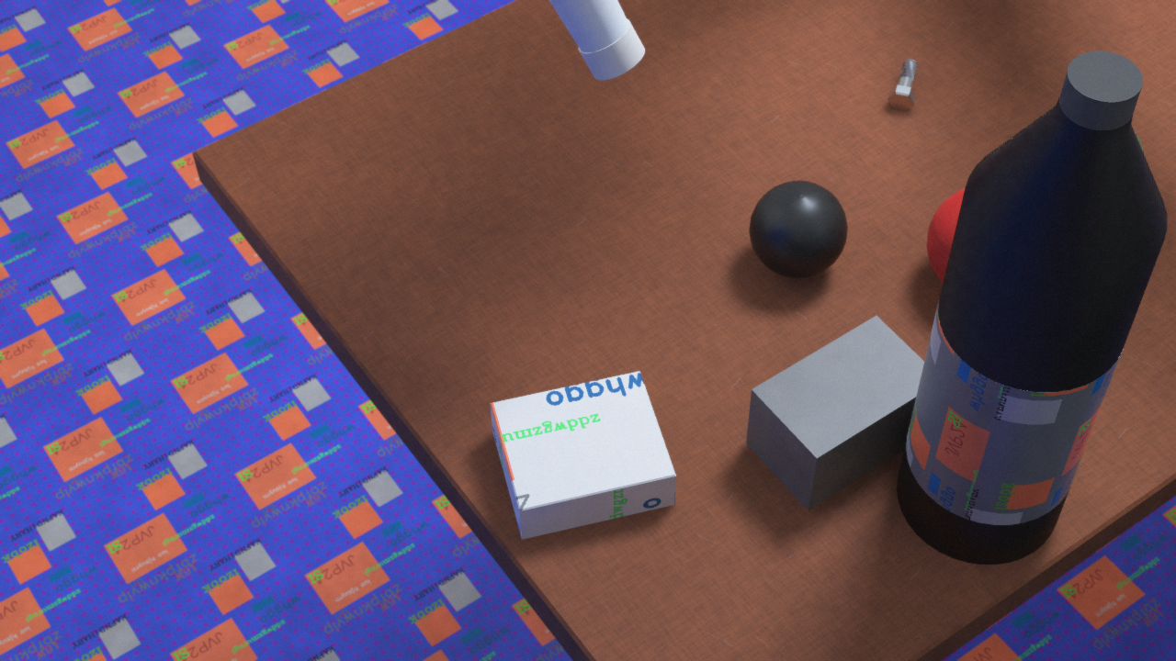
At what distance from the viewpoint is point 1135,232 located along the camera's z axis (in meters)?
0.720

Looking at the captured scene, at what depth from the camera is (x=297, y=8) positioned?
2.334 metres

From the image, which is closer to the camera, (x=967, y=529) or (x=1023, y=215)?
(x=1023, y=215)

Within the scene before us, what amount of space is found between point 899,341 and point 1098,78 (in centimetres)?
27.2

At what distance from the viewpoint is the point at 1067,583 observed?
176.3 cm

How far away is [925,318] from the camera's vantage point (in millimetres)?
1010

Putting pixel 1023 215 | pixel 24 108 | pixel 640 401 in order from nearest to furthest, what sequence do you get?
pixel 1023 215 → pixel 640 401 → pixel 24 108

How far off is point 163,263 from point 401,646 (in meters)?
0.607

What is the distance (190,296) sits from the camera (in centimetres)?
201.9

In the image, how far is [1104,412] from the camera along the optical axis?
96.5cm

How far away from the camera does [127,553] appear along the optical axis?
180.1cm

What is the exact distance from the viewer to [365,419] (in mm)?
1904

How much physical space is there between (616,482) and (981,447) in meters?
0.194

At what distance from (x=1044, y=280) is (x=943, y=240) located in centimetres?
26.2

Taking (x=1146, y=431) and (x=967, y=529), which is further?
(x=1146, y=431)

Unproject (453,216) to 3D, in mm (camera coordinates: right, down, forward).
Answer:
(-84, -71, 1065)

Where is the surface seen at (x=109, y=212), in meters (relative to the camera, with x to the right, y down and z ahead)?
(-0.590, -0.146, 2.104)
